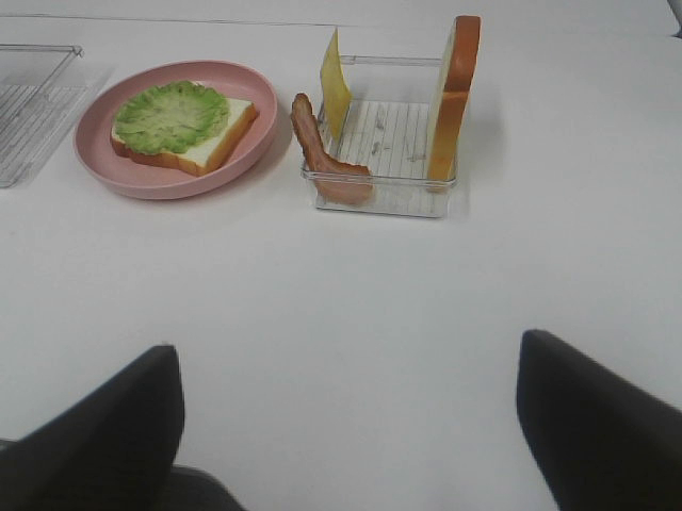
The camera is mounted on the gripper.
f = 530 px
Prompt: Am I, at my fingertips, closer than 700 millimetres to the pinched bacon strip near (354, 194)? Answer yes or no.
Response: Yes

